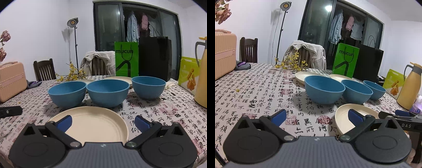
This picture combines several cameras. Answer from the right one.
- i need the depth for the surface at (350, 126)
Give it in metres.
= 0.264
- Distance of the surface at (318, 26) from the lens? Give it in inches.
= 78.5
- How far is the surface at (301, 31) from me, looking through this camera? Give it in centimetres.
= 192.1
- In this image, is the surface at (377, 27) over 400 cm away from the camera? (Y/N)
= N
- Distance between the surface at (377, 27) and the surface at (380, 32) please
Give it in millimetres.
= 188
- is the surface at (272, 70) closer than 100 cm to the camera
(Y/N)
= Y
